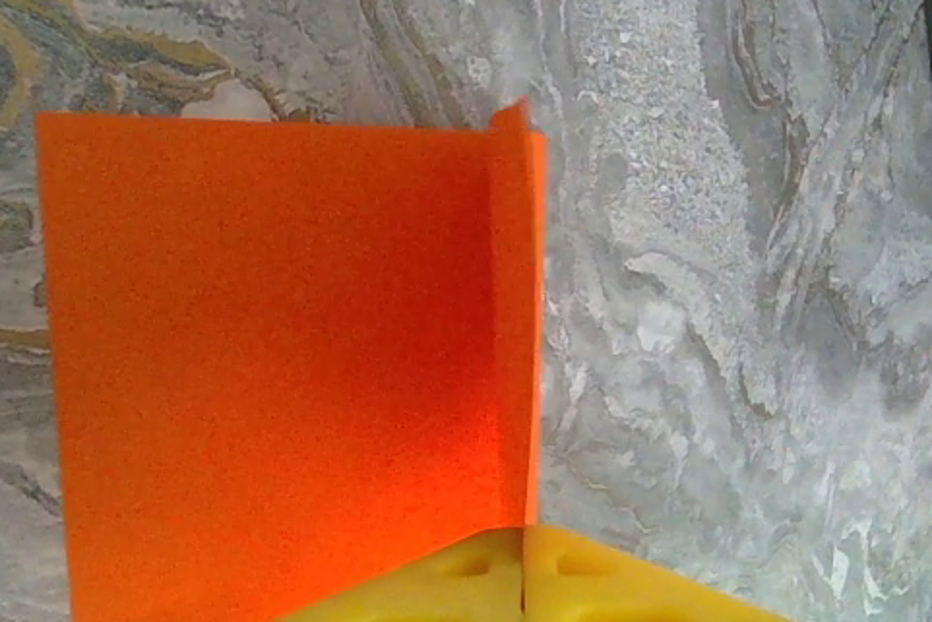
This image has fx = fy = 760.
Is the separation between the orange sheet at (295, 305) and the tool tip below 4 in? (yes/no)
Yes
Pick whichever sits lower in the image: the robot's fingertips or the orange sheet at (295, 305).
The robot's fingertips
